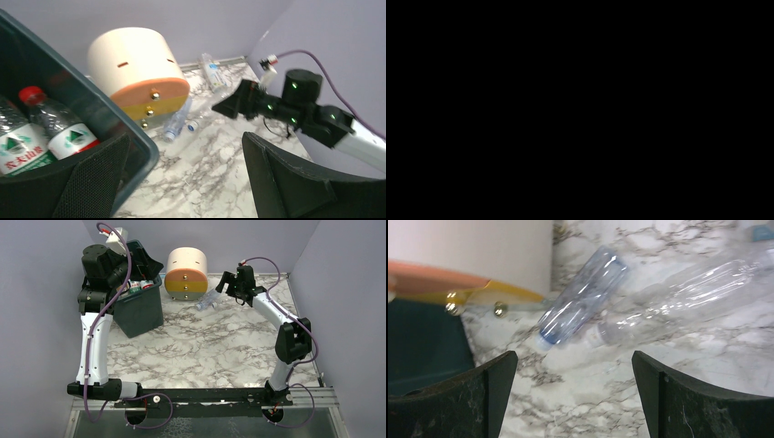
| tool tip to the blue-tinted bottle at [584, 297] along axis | 17.0 centimeters |
